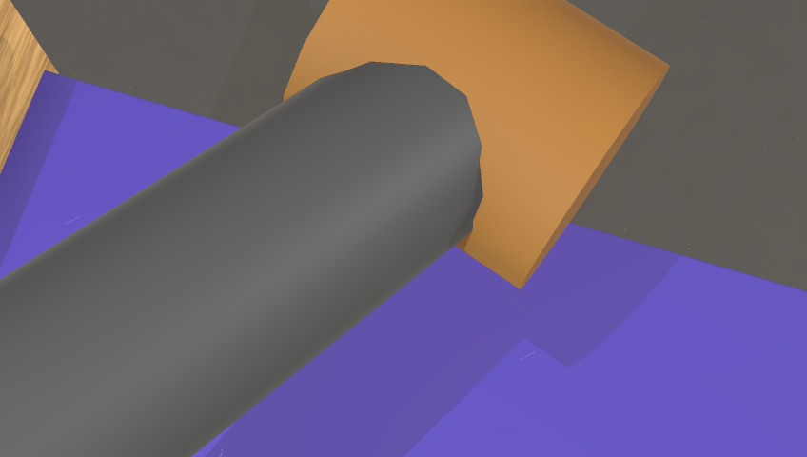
Give me the range from the camera to the point at (73, 381). Roughly is fine. -> 31 centimetres.
I want to know how far the point at (564, 196) is from the camera. Roughly is fine. -> 40 centimetres.
Estimate, in the real 3D scene, the distance from the point at (586, 322) to the point at (450, 19). Roughly is fine. -> 55 centimetres.
Please report how much more distance separates the camera from the point at (701, 335) than from the point at (450, 19). Roughly is fine. -> 51 centimetres.
Which one is closer up, the point at (547, 191) or the point at (393, 348)? -> The point at (547, 191).
Find the distance between the point at (586, 322) and the camera. Roughly is fine. -> 91 centimetres.
How far off is the point at (701, 335) from the point at (547, 191)? Roughly is fine. -> 56 centimetres.
